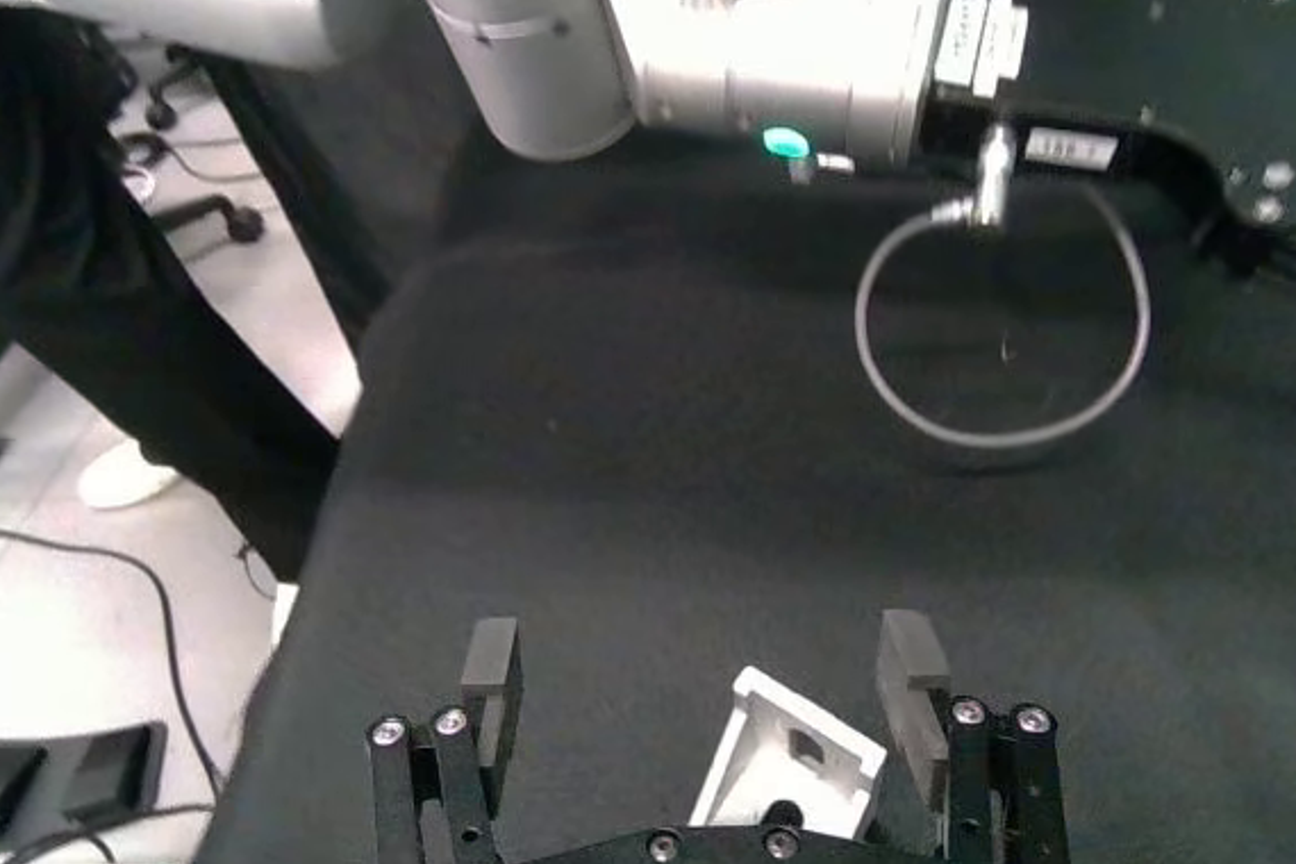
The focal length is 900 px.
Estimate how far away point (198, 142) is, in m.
1.734
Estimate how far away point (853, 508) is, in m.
0.277
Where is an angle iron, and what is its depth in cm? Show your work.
Location: (790, 758)
Opposite edges: (718, 745), (871, 795)
Span in the image = √((871 - 718)² + (795 - 745)²) = 161 px
True span ≈ 3.5 cm
Distance = focal length · true span / span in the image = 900 · 3.5 / 161 = 19.6 cm
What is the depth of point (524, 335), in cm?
35.0
